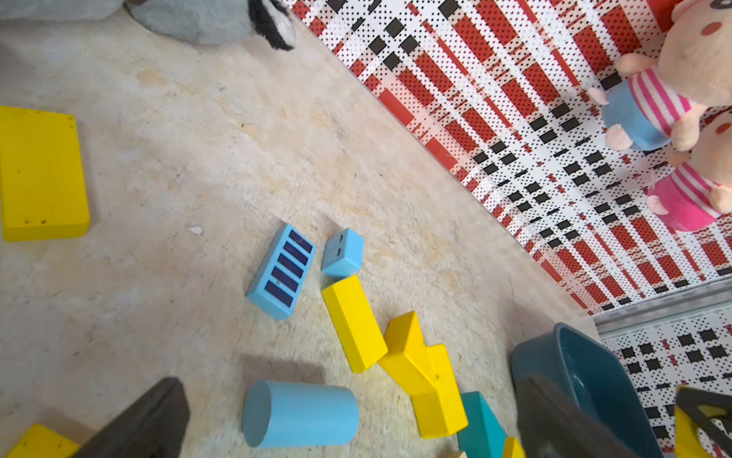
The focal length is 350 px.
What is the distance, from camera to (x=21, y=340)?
0.469 ft

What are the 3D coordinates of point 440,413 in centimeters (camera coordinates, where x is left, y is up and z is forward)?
(-5.6, -12.9, 27.9)

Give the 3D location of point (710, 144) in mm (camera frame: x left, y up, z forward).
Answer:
(-450, 106, 469)

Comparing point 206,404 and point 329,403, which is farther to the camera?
point 329,403

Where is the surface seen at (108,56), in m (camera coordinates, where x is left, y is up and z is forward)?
(0.173, 0.109, 0.217)

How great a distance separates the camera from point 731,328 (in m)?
0.704

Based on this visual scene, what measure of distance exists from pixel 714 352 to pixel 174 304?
936 millimetres

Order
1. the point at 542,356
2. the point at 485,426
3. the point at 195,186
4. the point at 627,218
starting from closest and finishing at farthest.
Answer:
1. the point at 195,186
2. the point at 485,426
3. the point at 542,356
4. the point at 627,218

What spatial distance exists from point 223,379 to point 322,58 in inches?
14.22

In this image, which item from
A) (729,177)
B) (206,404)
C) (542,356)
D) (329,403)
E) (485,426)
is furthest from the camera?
(729,177)

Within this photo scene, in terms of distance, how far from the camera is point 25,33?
7.28 inches

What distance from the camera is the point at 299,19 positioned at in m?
0.461

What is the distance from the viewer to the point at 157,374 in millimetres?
174

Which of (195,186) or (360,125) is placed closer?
(195,186)

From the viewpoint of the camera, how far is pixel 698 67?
0.365 m

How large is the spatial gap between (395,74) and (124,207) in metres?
0.432

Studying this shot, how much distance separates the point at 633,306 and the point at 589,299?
0.292 ft

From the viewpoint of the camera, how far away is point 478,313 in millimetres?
442

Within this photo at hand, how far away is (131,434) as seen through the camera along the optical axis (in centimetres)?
7.5

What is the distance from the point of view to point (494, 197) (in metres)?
0.673

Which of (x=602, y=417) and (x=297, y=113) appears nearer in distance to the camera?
(x=297, y=113)

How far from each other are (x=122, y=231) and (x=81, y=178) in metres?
0.032

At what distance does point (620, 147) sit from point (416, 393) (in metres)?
0.379
